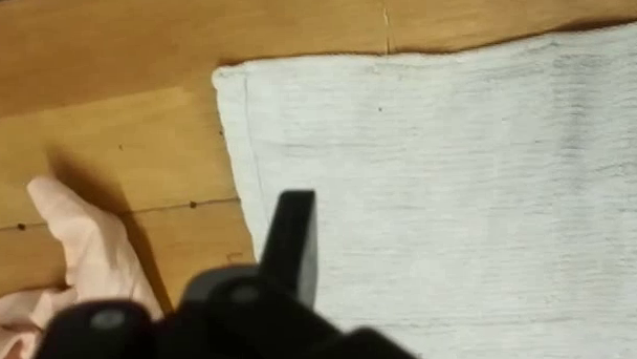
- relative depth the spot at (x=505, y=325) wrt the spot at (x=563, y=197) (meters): 0.06
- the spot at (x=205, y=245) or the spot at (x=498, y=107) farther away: spot at (x=205, y=245)
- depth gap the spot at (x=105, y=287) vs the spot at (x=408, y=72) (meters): 0.08
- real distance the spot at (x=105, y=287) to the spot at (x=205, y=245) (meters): 0.06
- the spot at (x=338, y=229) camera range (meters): 0.45
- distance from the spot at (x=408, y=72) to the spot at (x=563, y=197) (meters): 0.11
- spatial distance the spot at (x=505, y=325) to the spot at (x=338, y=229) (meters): 0.11
